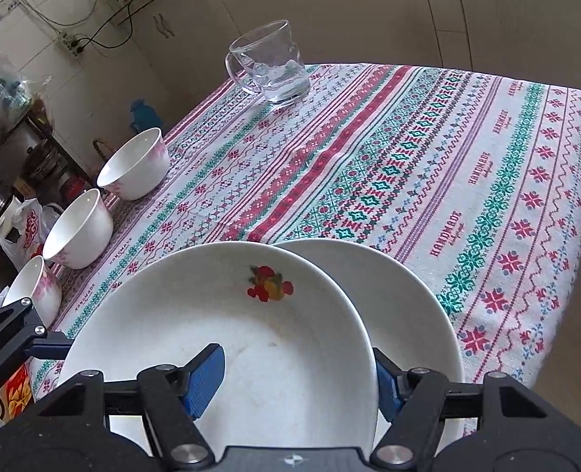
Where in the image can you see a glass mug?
(272, 64)

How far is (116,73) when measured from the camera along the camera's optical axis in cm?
157.7

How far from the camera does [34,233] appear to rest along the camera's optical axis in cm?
112.0

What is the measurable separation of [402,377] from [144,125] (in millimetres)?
1850

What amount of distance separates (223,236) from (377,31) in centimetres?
85.1

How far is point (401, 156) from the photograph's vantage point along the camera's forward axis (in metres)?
0.282

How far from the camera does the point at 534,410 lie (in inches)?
2.39

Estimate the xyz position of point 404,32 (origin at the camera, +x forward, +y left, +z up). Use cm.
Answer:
(79.6, -30.4, 56.3)

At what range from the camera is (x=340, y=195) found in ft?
0.925

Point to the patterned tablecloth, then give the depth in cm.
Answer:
[398, 149], 29.2 cm

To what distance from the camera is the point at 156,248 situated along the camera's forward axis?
1.128 feet

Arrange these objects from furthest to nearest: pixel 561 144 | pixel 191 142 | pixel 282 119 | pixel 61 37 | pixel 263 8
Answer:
pixel 61 37
pixel 263 8
pixel 191 142
pixel 282 119
pixel 561 144

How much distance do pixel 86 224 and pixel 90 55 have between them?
1.674 meters

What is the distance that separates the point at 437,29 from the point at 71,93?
5.540 feet

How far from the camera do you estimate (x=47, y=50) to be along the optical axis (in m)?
1.271

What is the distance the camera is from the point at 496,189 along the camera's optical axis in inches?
8.76

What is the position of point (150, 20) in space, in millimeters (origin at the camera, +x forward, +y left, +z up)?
(1353, 670, 1066)

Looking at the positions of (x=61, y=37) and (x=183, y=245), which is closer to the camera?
(x=183, y=245)

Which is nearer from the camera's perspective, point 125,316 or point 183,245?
point 125,316
